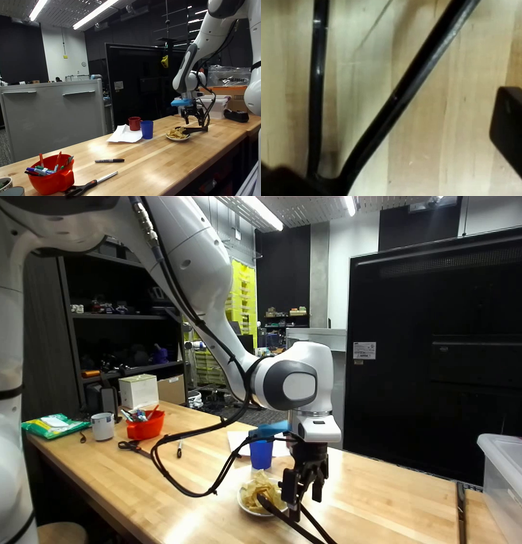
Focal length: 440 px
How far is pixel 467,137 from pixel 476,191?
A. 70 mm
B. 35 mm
B. 35 mm
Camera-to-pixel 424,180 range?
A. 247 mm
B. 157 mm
A. 247 mm
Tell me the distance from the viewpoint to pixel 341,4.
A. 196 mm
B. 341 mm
A. 196 mm
